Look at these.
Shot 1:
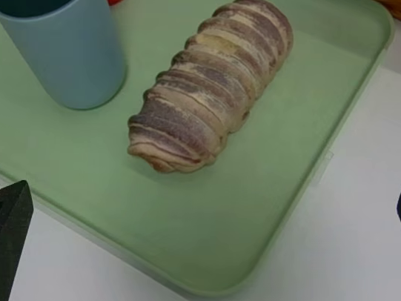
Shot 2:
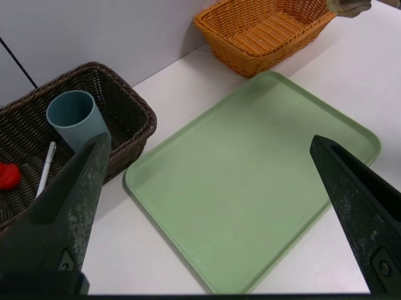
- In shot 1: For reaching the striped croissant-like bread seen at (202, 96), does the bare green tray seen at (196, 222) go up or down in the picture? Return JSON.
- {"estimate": "up"}
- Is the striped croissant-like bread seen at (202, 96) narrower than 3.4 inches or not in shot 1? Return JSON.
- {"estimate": true}
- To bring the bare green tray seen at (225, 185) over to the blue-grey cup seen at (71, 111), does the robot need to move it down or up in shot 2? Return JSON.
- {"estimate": "up"}
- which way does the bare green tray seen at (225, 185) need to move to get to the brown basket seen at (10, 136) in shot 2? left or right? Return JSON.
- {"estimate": "left"}
